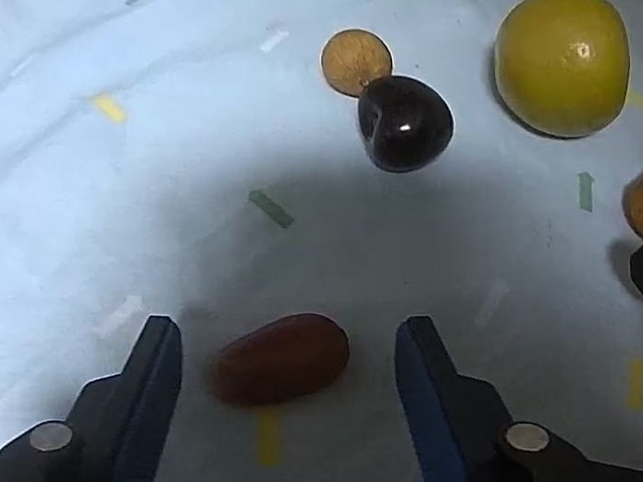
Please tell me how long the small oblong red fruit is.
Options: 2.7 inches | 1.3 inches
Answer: 1.3 inches
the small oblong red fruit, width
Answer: 0.8 inches
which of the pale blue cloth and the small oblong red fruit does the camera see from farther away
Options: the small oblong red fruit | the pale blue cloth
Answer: the pale blue cloth
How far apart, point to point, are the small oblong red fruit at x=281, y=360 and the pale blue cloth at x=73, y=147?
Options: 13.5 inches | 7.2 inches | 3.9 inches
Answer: 3.9 inches
